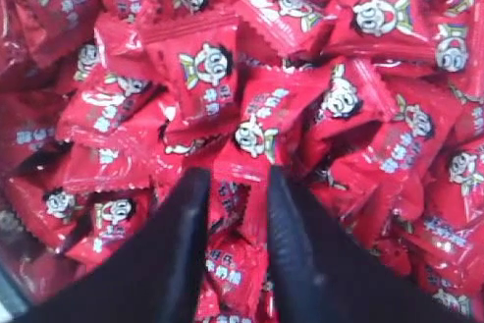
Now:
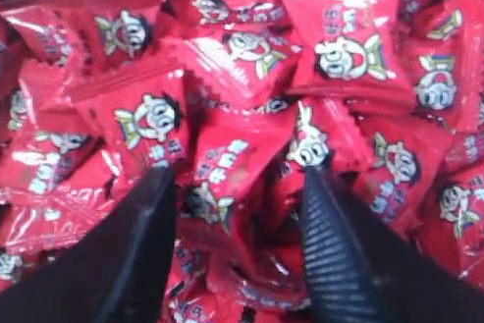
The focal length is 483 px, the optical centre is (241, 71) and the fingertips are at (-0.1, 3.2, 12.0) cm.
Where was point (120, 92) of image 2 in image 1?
[184, 39]
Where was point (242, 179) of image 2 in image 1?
[285, 116]
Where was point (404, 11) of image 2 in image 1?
out of view
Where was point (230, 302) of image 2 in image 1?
[258, 253]
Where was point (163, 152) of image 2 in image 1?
[215, 96]
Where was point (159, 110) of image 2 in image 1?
[215, 58]
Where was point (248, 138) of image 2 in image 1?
[290, 87]
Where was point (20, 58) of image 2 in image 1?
[96, 11]
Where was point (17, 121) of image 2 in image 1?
[83, 72]
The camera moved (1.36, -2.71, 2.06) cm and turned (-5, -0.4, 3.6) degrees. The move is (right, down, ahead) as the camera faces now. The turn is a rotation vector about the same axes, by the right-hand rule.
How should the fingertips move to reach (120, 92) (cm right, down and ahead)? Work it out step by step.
Match in image 1: (184, 39)
Lens distortion: small
Corrected for the turn = (184, 39) rotated by (5, 0.4, -3.6) degrees = (184, 0)
Disparity in y = 0 − 92 = -92 px
Pixels from centre = 0 − 71 = -71 px
Depth = (focal length × move down − pixels from centre × move ahead) ÷ disparity = (483 × (-2.71) − (-71) × 2.06) ÷ (-92) = (-1308.93 − (-146.26)) ÷ (-92) = -1162.67 ÷ (-92) = 12.6 cm
Right of the camera = (x − centre x) × depth ÷ focal length = (120 − 241) × 12.6 ÷ 483 = -3.2 cm
Down from the camera = (y − centre y) × depth ÷ focal length = (92 − 71) × 12.6 ÷ 483 = 0.5 cm
Offset = (right, down, depth) − fingertips = (-3.2, 0.5, 12.6) − (-0.1, 3.2, 12.0) = (-3.1, -2.7, 0.6) cm
Between the fingers? no
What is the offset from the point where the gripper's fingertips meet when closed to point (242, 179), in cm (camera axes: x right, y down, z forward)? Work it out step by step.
Match in image 1: (285, 116)
Lens distortion: small
Corrected for the turn = (285, 116) rotated by (5, 0.4, -3.6) degrees = (290, 71)
Disparity in y = 71 − 179 = -108 px
Pixels from centre = 71 − 71 = 0 px
Depth = (focal length × move down − pixels from centre × move ahead) ÷ disparity = (483 × (-2.71) − 0 × 2.06) ÷ (-108) = (-1308.93 − 0) ÷ (-108) = -1308.93 ÷ (-108) = 12.1 cm
Right of the camera = (x − centre x) × depth ÷ focal length = (242 − 241) × 12.1 ÷ 483 = 0.0 cm
Down from the camera = (y − centre y) × depth ÷ focal length = (179 − 71) × 12.1 ÷ 483 = 2.7 cm
Offset = (right, down, depth) − fingertips = (0.0, 2.7, 12.1) − (-0.1, 3.2, 12.0) = (0.1, -0.5, 0.1) cm
Between the fingers? yes
